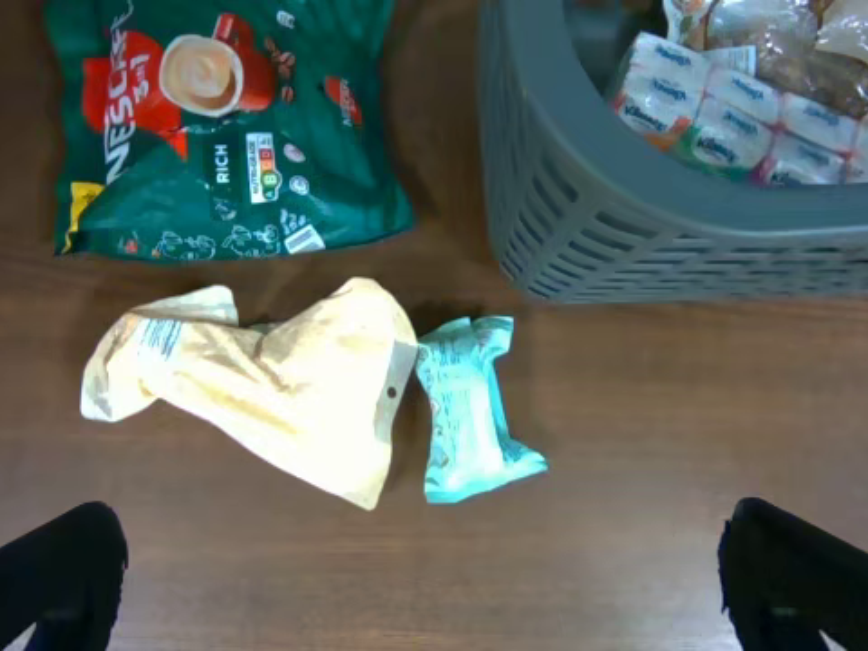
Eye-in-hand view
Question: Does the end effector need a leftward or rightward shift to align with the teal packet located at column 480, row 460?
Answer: right

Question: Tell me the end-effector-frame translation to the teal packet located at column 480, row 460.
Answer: right 2.3 cm / down 17.0 cm / forward 23.0 cm

